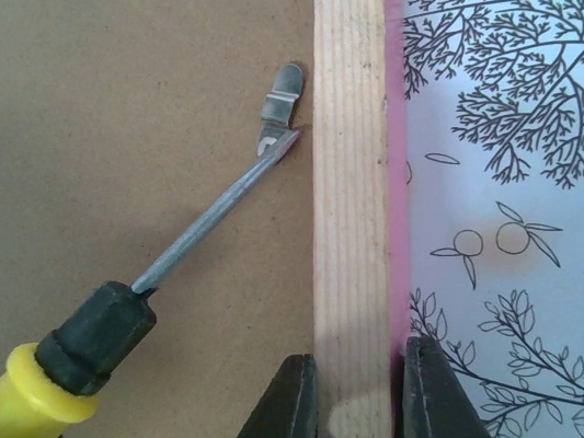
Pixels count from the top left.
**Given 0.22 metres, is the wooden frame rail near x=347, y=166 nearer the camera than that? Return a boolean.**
True

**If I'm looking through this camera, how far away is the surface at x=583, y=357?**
Around 0.087 metres

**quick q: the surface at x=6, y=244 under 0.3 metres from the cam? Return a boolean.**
True

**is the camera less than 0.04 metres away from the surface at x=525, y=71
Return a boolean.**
False

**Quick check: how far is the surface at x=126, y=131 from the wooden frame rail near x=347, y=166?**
Around 0.069 metres

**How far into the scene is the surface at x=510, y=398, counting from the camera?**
Around 0.092 metres

